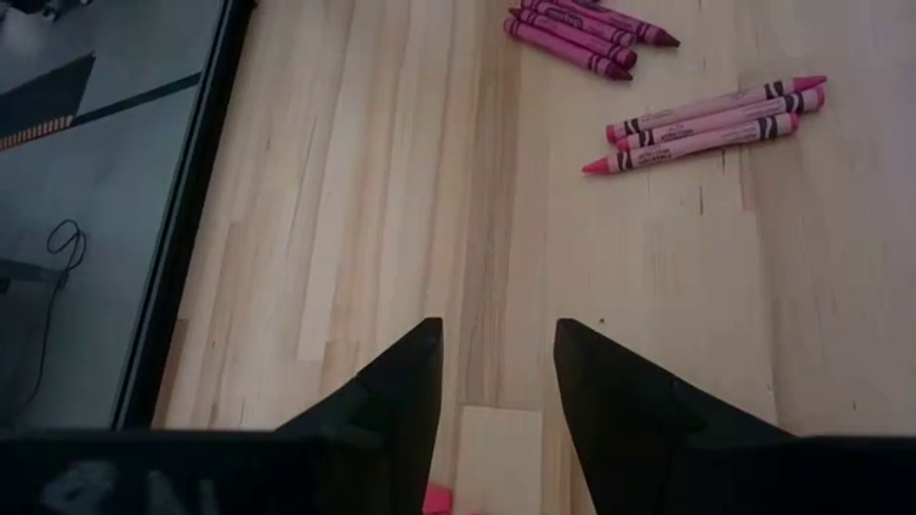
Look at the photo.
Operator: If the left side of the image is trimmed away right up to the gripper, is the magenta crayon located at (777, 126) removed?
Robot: no
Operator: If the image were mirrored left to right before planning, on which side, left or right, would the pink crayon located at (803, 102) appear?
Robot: left
